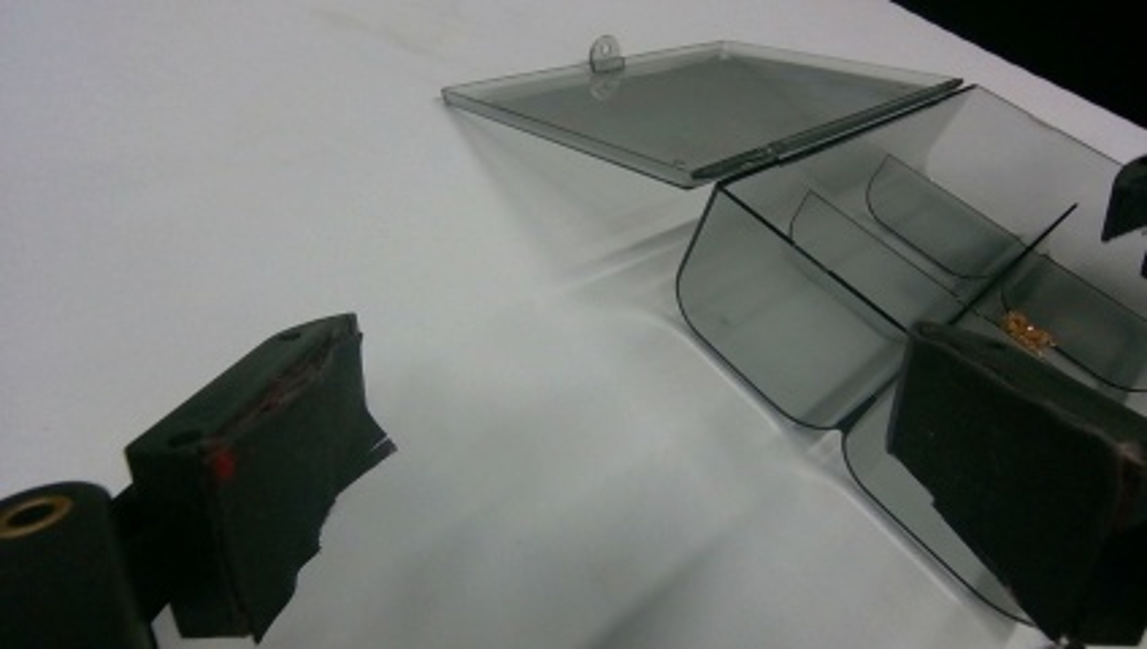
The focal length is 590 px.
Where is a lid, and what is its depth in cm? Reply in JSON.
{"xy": [683, 95], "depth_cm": 27.2}
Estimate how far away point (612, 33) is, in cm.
31.1
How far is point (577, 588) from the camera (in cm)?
11.9
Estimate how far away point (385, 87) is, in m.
0.228
